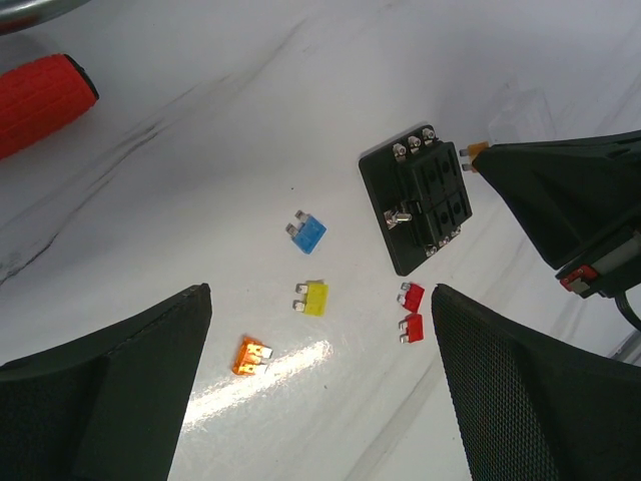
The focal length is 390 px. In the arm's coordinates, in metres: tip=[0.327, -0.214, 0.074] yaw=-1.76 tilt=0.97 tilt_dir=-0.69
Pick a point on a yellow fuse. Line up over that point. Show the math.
Yellow fuse: pixel (314, 291)
Going straight down, the gripper lands at: (235, 269)
Offset right in the image ≈ 0.048 m
Offset up in the image ≈ -0.016 m
Image right, in the arm's axes = (cos(yaw), sin(yaw)) = (cos(-1.76), sin(-1.76)) = (-0.188, -0.982)
Image up, in the arm's axes = (-sin(yaw), cos(yaw)) = (0.982, -0.188)
Move = offset right × image right + offset up × image up = 0.048 × (-0.188, -0.982) + (-0.016) × (0.982, -0.188) = (-0.025, -0.044) m
New position = tip + move = (0.327, -0.214) + (-0.025, -0.044) = (0.302, -0.258) m
Distance to move = √((-0.025)² + (-0.044)²) = 0.051 m
Lined up before moving (within 0.02 m)? 0.051 ≥ 0.02, so no
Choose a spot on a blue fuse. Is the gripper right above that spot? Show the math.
Blue fuse: pixel (310, 230)
Going straight down, the gripper lands at: (235, 269)
Offset right in the image ≈ 0.045 m
Offset up in the image ≈ 0.019 m
Image right, in the arm's axes = (cos(yaw), sin(yaw)) = (cos(-1.76), sin(-1.76)) = (-0.188, -0.982)
Image up, in the arm's axes = (-sin(yaw), cos(yaw)) = (0.982, -0.188)
Move = offset right × image right + offset up × image up = 0.045 × (-0.188, -0.982) + 0.019 × (0.982, -0.188) = (0.010, -0.048) m
New position = tip + move = (0.327, -0.214) + (0.010, -0.048) = (0.337, -0.262) m
Distance to move = √(0.010² + (-0.048)²) = 0.049 m
Lined up (within 0.02 m)? 0.049 ≥ 0.02, so no
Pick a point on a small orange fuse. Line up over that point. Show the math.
Small orange fuse: pixel (247, 365)
Going straight down, the gripper lands at: (235, 269)
Offset right in the image ≈ 0.005 m
Offset up in the image ≈ -0.051 m
Image right, in the arm's axes = (cos(yaw), sin(yaw)) = (cos(-1.76), sin(-1.76)) = (-0.188, -0.982)
Image up, in the arm's axes = (-sin(yaw), cos(yaw)) = (0.982, -0.188)
Move = offset right × image right + offset up × image up = 0.005 × (-0.188, -0.982) + (-0.051) × (0.982, -0.188) = (-0.051, 0.005) m
New position = tip + move = (0.327, -0.214) + (-0.051, 0.005) = (0.276, -0.209) m
Distance to move = √((-0.051)² + 0.005²) = 0.051 m
Lined up before moving (within 0.02 m)? 0.051 ≥ 0.02, so no
